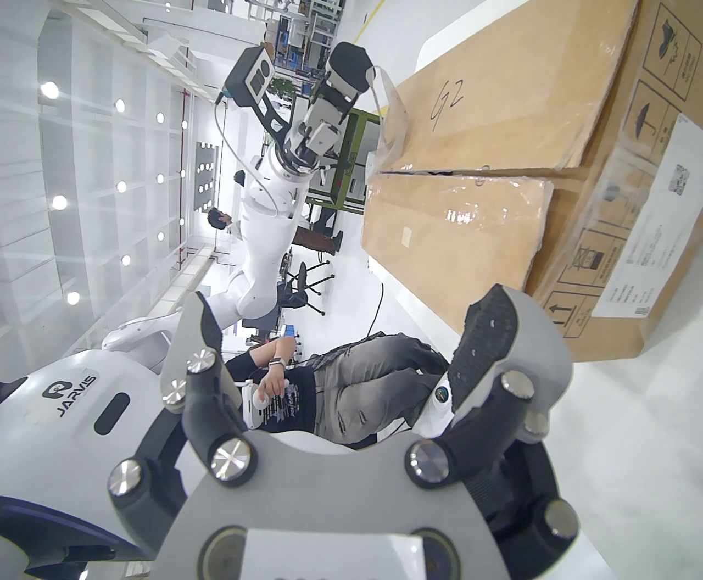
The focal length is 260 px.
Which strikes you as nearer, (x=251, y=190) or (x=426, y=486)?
(x=426, y=486)

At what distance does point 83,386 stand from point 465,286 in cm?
50.3

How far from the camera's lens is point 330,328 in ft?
11.089

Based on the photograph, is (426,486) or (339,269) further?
(339,269)

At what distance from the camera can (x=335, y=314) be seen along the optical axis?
3.251 meters

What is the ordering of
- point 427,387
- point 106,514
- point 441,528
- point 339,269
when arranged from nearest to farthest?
point 441,528
point 106,514
point 427,387
point 339,269

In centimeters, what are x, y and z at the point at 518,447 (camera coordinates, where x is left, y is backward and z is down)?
(-4.9, -6.8, 4.6)

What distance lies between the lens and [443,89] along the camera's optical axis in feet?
0.810

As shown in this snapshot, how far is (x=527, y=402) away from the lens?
6.5 cm

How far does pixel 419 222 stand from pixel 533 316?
202 mm

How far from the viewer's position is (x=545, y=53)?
0.143 metres

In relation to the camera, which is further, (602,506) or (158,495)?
(602,506)

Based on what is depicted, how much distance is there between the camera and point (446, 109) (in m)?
0.237

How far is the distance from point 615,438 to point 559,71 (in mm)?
309

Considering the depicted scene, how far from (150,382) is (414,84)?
59.2 centimetres

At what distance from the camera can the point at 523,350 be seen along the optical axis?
0.072 m

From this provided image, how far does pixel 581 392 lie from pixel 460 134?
0.285 metres

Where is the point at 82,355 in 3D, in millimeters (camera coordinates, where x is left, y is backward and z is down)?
(432, -412, 123)

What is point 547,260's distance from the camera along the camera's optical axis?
0.141 metres

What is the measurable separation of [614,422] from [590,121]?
0.888 ft

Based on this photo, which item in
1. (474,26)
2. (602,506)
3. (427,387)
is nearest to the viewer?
(602,506)

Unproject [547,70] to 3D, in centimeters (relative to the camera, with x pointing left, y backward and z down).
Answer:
(-12.3, -14.2, -12.7)

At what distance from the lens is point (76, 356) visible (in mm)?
405
